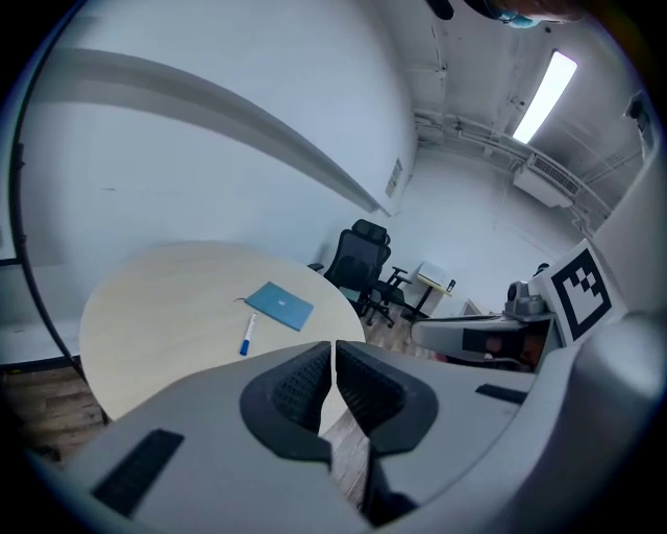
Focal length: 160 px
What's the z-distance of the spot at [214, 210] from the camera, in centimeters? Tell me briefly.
Seen from the camera, the spot at [214, 210] lies at a depth of 75.7 cm.

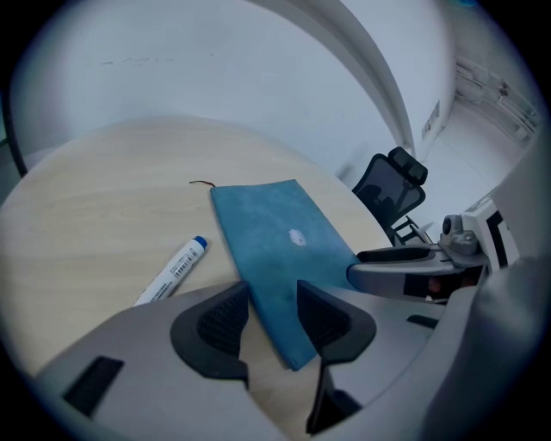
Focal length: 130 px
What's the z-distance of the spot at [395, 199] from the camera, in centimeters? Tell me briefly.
Seen from the camera, the spot at [395, 199] lies at a depth of 87.6 cm.

